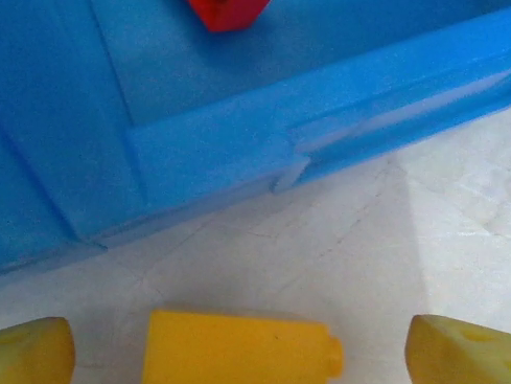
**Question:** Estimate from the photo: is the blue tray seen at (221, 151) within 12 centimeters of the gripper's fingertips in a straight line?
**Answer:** Yes

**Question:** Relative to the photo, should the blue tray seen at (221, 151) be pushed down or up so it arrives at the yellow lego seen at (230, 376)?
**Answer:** down

